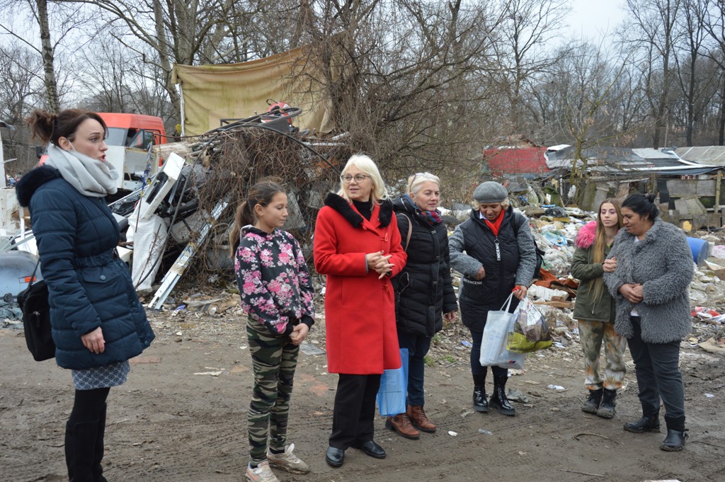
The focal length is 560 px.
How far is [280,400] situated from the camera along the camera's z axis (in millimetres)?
3328

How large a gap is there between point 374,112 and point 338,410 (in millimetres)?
7398

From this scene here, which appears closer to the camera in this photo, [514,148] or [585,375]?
[585,375]

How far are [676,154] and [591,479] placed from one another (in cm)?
3070

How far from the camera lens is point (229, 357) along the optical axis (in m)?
5.94

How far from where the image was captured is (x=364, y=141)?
9758 mm

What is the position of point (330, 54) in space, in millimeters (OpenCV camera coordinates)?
(-551, -3258, 9883)

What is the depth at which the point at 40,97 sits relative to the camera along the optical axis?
90.8 feet

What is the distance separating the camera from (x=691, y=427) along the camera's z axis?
458 centimetres

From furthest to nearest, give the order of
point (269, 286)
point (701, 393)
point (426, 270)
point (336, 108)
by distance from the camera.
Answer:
point (336, 108)
point (701, 393)
point (426, 270)
point (269, 286)

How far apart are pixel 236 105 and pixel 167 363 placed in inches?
310

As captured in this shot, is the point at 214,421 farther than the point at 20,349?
No

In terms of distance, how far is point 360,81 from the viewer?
1002 centimetres

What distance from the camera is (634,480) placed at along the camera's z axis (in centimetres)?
361

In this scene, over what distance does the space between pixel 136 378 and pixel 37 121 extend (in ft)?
10.1

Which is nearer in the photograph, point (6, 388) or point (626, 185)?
point (6, 388)

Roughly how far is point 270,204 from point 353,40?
23.9ft

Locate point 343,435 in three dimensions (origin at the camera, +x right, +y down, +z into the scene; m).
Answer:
(-0.12, 1.23, 3.58)

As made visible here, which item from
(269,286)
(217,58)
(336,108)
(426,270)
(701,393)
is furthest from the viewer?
(217,58)

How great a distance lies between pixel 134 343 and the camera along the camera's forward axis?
276 cm

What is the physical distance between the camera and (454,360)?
20.9 ft

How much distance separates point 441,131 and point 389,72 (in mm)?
1561

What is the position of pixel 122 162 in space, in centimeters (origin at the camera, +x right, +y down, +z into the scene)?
(-648, -212, 1523)
